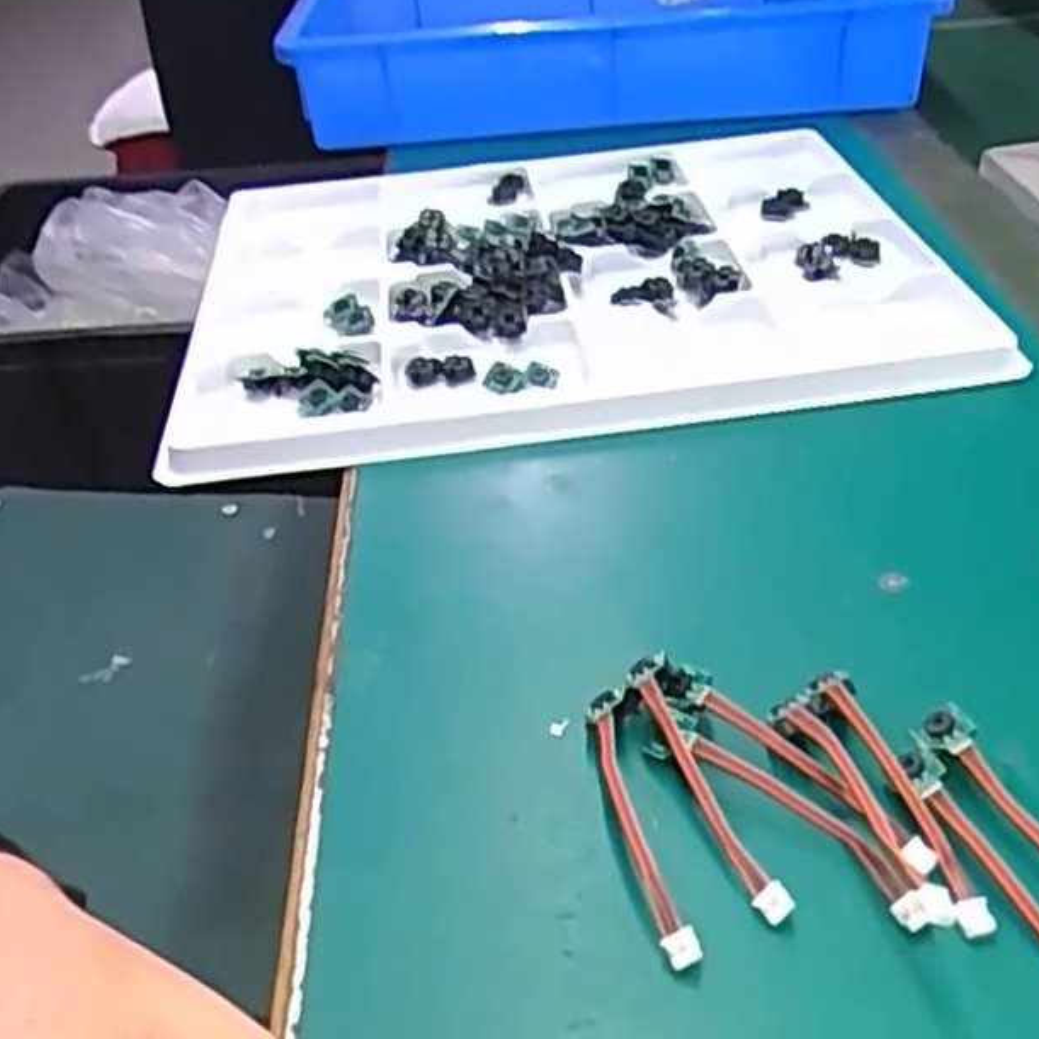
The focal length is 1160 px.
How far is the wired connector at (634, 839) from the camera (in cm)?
31.4
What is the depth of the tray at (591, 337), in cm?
58.9
